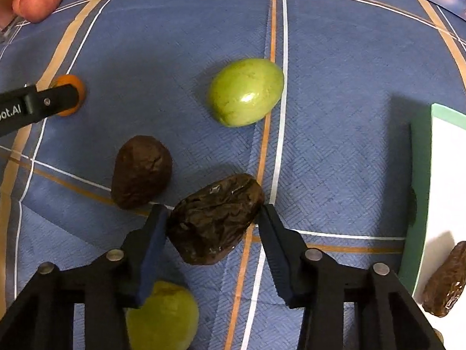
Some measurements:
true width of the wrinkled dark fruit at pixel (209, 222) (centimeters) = 3.3
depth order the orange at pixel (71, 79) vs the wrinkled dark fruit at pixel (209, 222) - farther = orange
